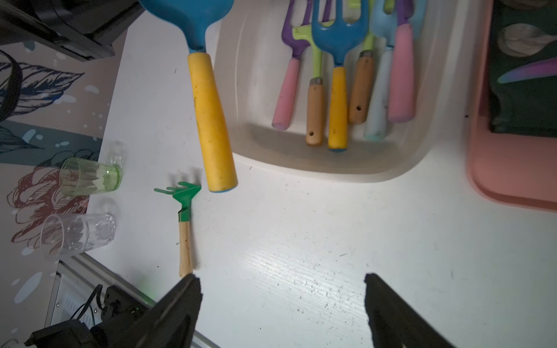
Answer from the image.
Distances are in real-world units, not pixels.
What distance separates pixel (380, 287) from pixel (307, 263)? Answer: 0.220 meters
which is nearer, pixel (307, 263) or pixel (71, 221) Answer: pixel (307, 263)
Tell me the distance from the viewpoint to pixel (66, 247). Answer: 0.368 meters
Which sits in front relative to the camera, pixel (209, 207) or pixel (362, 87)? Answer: pixel (362, 87)
